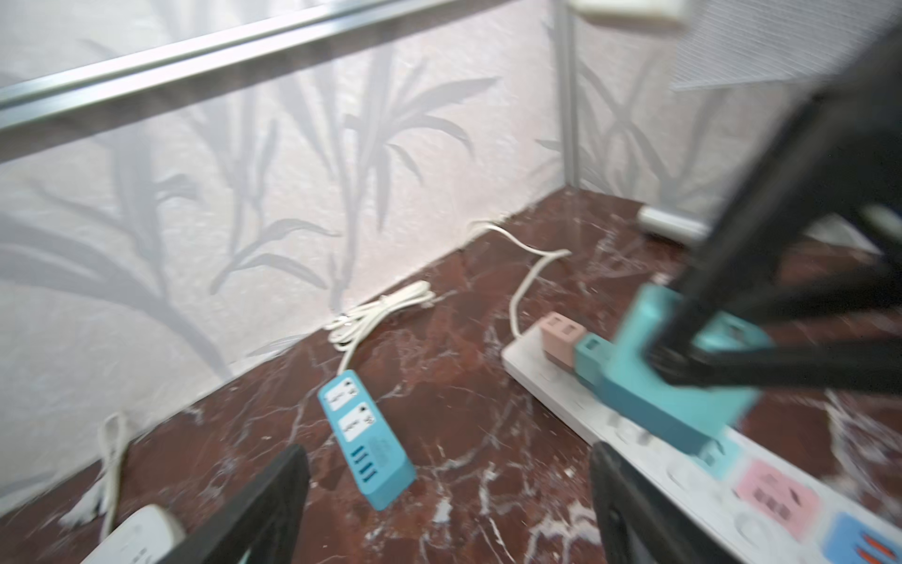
Q1. Which way, right or left, would the beige-pink cube plug travel in the picture if someone kicked it straight away from the white power strip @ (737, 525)?
A1. Left.

Q2. Imagine a barrier running down the right edge of the frame. Which would be nearer to it sideways, the white power strip or the beige-pink cube plug?
A2. The white power strip.

Q3. If the photo were read like a map with north at the top, which of the beige-pink cube plug or the white power strip would be further north?
A3. The beige-pink cube plug.

Q4. A helper must lay a rope straight from the camera to one object. Which requires the longest rope, the white power strip or the beige-pink cube plug?
A4. The beige-pink cube plug.

